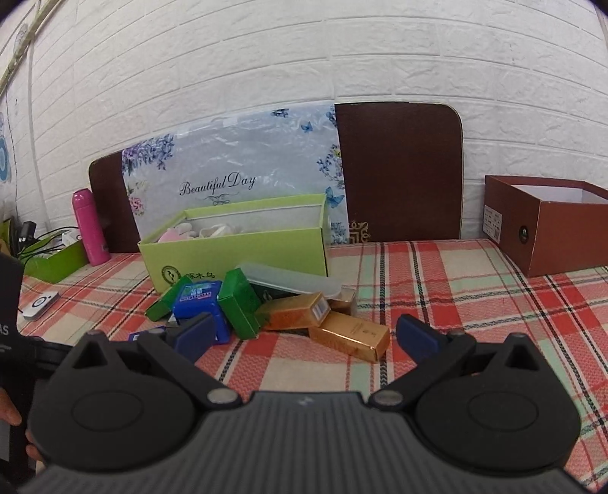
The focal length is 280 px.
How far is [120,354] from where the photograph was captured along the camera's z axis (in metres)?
0.071

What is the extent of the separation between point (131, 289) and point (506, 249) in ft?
2.065

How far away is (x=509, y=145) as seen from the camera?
397 mm

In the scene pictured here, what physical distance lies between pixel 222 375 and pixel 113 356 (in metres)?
0.214

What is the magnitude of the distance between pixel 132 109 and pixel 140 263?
353mm

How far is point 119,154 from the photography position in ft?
1.742

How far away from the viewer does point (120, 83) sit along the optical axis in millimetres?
475

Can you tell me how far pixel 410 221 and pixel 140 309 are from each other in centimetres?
47.0

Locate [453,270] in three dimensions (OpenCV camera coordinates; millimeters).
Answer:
(207, 32, 358)

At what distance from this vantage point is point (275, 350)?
0.282 metres

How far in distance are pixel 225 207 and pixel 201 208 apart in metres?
0.053

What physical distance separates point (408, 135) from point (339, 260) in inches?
9.28

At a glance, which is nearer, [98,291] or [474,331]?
[474,331]

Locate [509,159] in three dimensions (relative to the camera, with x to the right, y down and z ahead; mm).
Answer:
(379, -163, 407)

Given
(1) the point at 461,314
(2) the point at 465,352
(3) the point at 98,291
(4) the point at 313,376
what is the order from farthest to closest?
(3) the point at 98,291 → (1) the point at 461,314 → (4) the point at 313,376 → (2) the point at 465,352

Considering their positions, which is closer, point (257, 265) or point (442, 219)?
point (257, 265)

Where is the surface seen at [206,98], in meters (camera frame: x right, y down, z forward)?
(-0.193, -0.288, 0.469)

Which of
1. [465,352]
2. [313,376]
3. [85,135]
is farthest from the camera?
[85,135]

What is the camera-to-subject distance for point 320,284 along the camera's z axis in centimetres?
30.3

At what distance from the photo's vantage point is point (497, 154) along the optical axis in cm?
40.9

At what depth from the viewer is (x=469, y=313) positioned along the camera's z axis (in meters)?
0.280

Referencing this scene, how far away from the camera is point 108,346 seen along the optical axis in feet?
0.220

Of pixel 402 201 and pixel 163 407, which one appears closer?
pixel 163 407
